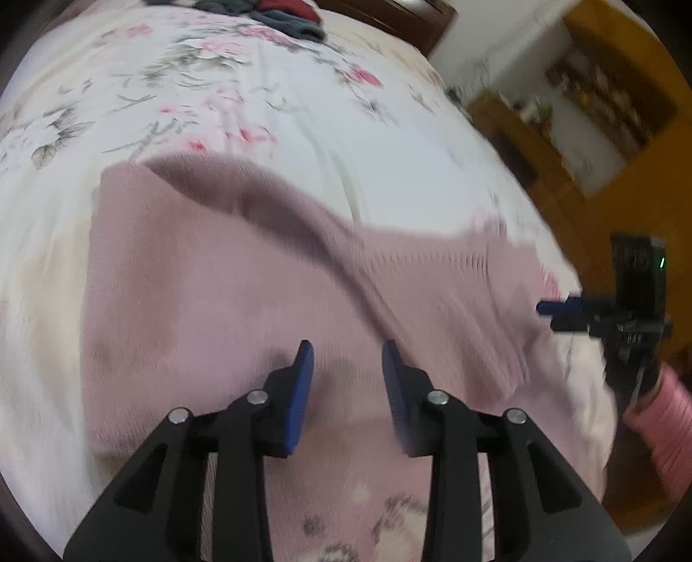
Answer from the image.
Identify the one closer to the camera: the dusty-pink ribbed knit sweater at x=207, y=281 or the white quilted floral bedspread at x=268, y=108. The dusty-pink ribbed knit sweater
